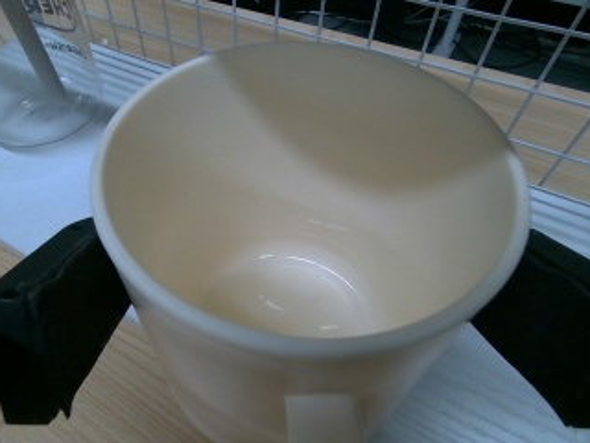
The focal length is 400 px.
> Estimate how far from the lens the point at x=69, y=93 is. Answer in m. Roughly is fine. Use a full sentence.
The distance between the lens and the point at x=69, y=93 is 0.19 meters.
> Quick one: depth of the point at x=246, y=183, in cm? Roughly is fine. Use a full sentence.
Looking through the camera, the point at x=246, y=183 is about 13 centimeters away.
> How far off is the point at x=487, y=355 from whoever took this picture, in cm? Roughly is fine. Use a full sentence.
From where the picture was taken, the point at x=487, y=355 is about 15 centimeters away.
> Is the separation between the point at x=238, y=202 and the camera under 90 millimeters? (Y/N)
N
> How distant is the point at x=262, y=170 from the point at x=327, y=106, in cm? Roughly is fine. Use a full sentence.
distance from the point at x=327, y=106 to the point at x=262, y=170 is roughly 3 centimeters
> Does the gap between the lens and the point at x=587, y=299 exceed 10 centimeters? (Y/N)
N
